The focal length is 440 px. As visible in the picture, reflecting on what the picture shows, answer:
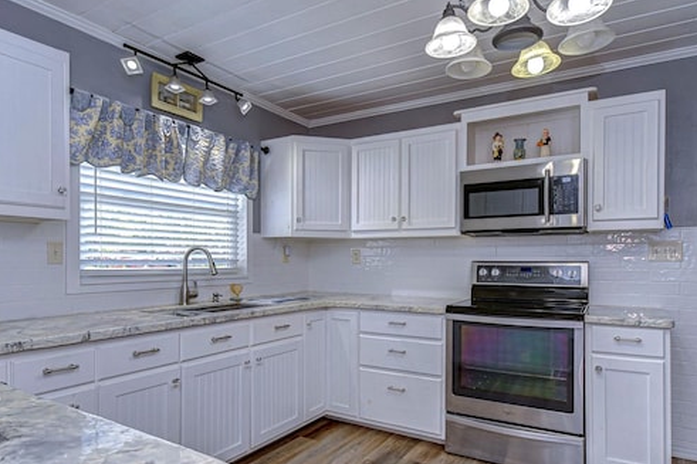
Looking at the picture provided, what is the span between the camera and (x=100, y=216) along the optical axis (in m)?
2.59

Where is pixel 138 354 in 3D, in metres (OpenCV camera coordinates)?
(-0.96, 0.56, 2.06)

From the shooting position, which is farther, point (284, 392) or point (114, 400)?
point (284, 392)

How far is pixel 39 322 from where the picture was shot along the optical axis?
6.94 feet

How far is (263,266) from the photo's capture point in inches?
142

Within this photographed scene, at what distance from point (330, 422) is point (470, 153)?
218cm

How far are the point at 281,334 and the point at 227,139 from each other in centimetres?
149

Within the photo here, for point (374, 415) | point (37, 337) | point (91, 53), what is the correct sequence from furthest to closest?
point (374, 415)
point (91, 53)
point (37, 337)

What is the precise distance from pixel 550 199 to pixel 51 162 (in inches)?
105

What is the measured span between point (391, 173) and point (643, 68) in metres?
1.78

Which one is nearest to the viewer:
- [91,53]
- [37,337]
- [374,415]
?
[37,337]

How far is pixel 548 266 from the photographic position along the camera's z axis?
2.92 meters

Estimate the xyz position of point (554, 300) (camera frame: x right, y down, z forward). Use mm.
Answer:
(1340, 443, 2825)

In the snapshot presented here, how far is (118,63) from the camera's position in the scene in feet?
8.74

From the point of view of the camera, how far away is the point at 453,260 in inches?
133

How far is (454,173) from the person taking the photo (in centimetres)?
311

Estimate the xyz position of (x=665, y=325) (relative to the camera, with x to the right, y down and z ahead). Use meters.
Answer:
(1.60, 0.47, 2.17)

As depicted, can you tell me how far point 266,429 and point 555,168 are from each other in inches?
94.0

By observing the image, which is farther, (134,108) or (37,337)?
(134,108)

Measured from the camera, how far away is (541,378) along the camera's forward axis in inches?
95.7

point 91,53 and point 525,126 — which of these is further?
point 525,126

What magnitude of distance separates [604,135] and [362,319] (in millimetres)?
1917

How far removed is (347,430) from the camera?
9.94 ft
